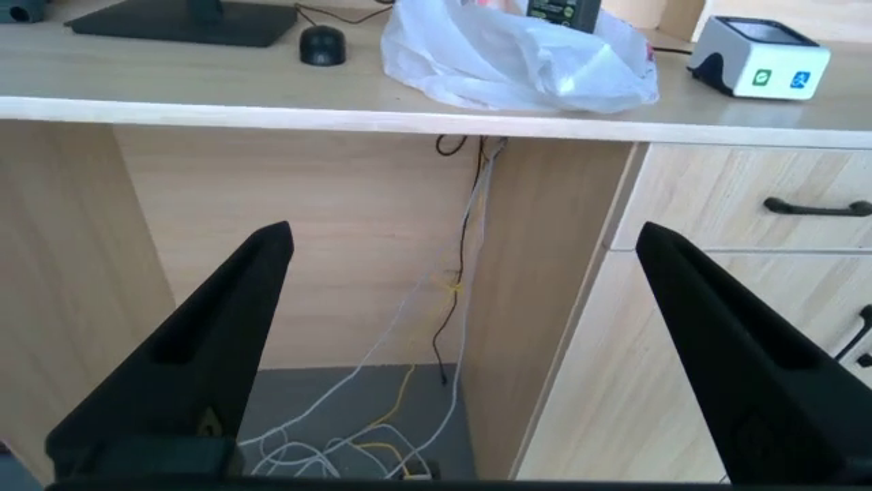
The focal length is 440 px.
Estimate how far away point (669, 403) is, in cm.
67.2
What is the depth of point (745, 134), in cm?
42.4
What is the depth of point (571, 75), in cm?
32.5
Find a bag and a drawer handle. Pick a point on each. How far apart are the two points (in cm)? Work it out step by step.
Bag: at (485, 59), depth ≈ 36.8 cm
Drawer handle: at (777, 205), depth ≈ 46.3 cm
Gap across the image ≈ 35.0 cm
Depth gap = 46.3 − 36.8 = 9.5 cm
Distance = √(gap across the image² + depth gap²) = √(35.0² + 9.5²) = 36.3 cm
